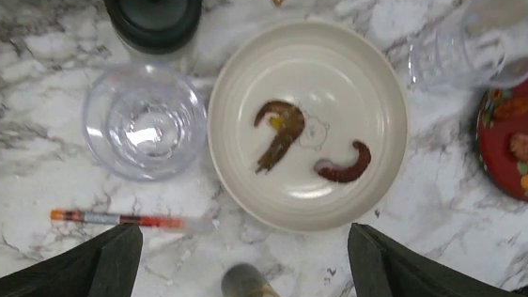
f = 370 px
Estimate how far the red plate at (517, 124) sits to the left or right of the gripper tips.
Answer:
Right: 29.9 centimetres
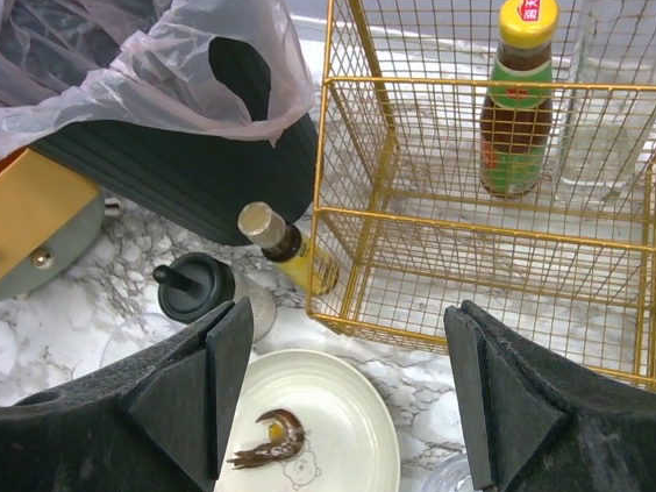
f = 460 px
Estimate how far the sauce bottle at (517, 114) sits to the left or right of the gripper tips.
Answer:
Right: 10.8 centimetres
